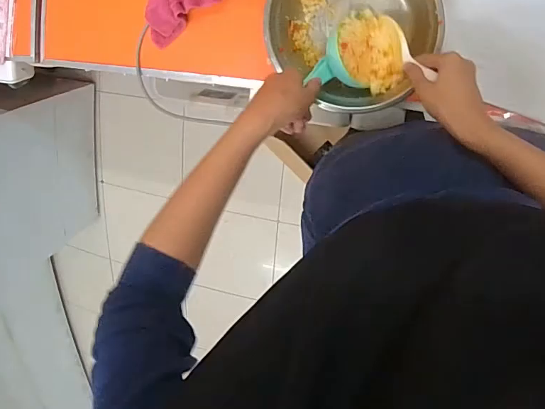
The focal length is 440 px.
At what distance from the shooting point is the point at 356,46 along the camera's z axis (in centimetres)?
53.9

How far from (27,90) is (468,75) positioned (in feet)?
5.182

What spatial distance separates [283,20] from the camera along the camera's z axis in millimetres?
571

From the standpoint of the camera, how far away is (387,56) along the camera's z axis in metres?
0.548

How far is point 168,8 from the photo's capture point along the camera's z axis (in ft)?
2.015

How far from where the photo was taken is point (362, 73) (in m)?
0.551

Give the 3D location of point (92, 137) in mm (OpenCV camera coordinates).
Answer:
(-754, -256, 1689)

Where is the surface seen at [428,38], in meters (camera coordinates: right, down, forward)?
(0.203, -0.217, 0.519)

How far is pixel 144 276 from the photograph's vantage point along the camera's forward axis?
0.400 meters

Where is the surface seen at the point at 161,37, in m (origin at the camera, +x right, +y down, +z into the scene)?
(-0.183, -0.261, 0.649)

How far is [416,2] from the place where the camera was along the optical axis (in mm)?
522

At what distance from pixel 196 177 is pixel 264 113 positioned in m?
0.096

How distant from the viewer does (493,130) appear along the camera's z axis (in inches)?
15.16

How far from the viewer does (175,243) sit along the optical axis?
0.417 m
